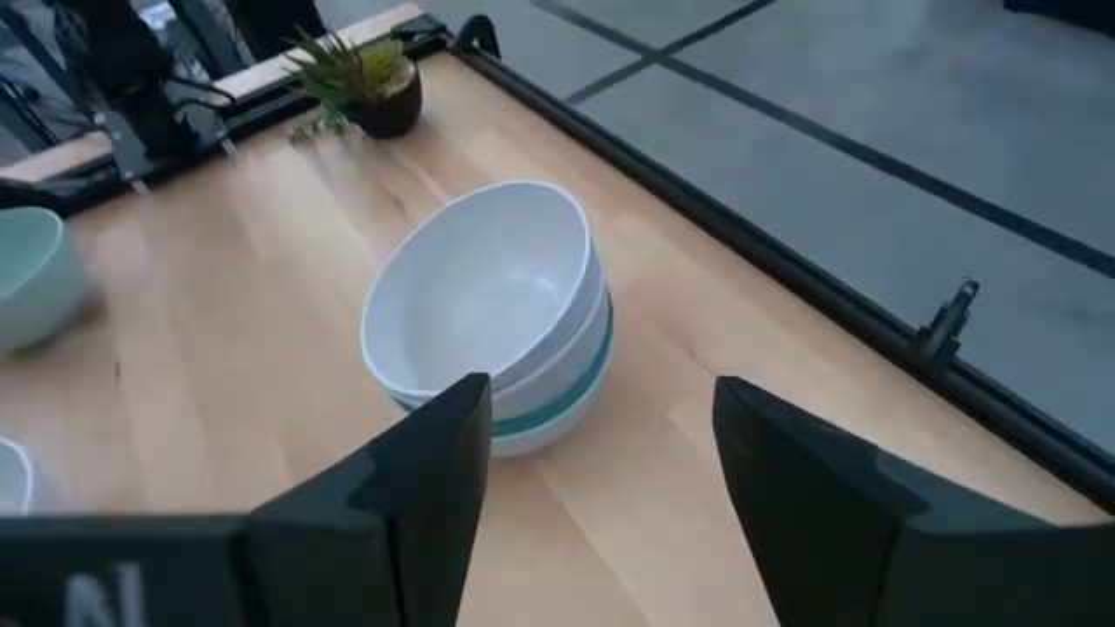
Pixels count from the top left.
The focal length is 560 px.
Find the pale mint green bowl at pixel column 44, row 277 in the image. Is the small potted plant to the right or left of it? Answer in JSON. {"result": "right"}
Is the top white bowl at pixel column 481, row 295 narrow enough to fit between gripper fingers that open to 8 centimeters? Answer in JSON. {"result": false}
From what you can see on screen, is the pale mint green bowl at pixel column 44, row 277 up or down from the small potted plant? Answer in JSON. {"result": "down"}
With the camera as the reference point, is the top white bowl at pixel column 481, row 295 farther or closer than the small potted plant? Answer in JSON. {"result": "closer"}
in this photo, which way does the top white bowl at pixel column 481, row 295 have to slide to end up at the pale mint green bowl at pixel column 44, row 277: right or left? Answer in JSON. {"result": "left"}
